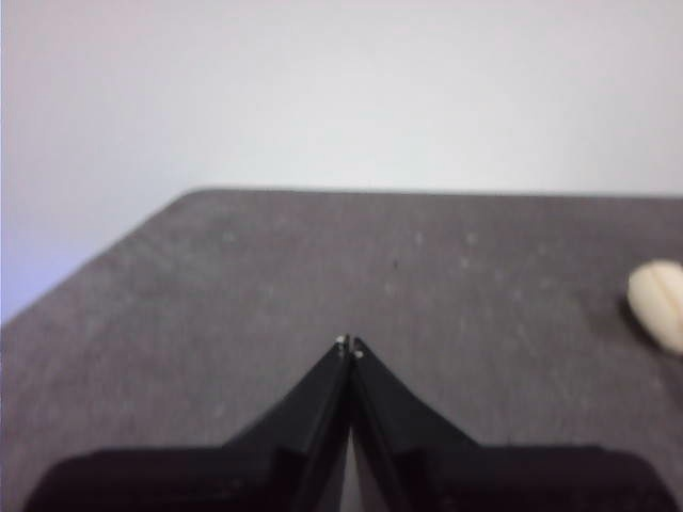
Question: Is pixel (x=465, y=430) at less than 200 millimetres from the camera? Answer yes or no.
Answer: No

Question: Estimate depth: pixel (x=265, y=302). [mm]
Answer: 456 millimetres

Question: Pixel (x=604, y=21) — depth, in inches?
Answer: 25.2 inches

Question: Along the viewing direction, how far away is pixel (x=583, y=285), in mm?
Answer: 484 millimetres

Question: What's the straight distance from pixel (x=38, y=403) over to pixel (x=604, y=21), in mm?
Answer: 751 millimetres

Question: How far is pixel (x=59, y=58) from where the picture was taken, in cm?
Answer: 72.9 centimetres

